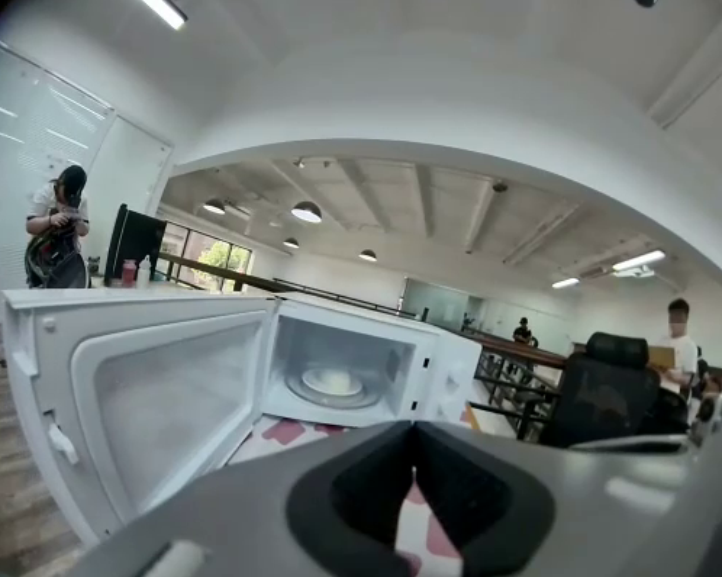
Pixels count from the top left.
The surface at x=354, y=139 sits 1.48m from the camera.
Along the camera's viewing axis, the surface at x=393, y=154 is 1.51m out.
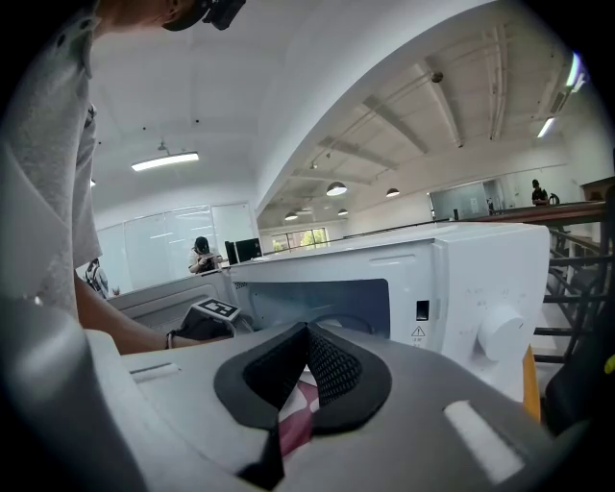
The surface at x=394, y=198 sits 4.16m from the camera.
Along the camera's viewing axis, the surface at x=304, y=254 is 0.16m out.
